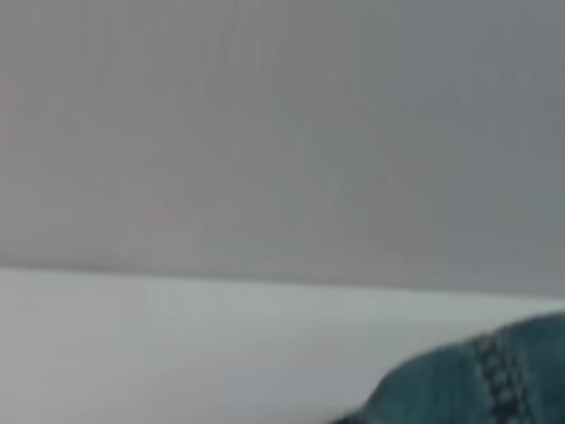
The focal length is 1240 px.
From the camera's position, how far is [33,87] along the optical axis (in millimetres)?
326

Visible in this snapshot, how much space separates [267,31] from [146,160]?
5.1 cm

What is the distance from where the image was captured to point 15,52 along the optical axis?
0.318 m

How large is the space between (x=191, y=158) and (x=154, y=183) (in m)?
0.013

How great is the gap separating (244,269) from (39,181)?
0.235ft

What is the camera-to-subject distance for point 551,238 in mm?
401

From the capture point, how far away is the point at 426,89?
35.2cm

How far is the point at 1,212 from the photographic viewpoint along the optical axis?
34.9cm

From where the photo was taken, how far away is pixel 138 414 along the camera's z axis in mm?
323

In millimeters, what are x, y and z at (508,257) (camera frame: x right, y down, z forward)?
(73, 14, 402)

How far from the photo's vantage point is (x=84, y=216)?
35.6 cm

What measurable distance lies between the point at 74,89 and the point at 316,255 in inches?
3.84

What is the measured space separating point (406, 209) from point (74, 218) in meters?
0.100

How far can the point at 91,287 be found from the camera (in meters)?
0.366

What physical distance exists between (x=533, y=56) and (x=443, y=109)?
0.029m

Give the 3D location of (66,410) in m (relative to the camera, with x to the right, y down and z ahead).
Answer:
(-0.055, 0.051, 0.318)

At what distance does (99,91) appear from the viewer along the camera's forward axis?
0.331 m

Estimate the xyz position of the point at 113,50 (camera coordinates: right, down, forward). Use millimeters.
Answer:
(-44, -42, 324)
